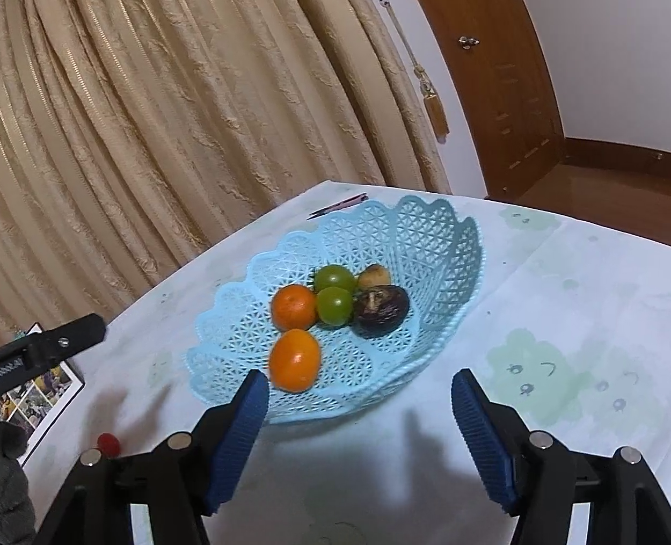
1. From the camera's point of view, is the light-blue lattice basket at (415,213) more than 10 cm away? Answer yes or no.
Yes.
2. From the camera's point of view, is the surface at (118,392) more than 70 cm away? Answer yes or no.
No.
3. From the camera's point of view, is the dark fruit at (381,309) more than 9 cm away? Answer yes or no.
Yes.
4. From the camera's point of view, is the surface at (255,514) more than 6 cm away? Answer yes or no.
Yes.
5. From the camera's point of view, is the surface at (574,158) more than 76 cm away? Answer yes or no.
Yes.
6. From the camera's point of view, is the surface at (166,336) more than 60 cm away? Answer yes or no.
No.
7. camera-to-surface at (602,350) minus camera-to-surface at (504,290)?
-7.5 cm.
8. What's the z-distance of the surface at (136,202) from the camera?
79.9 cm.
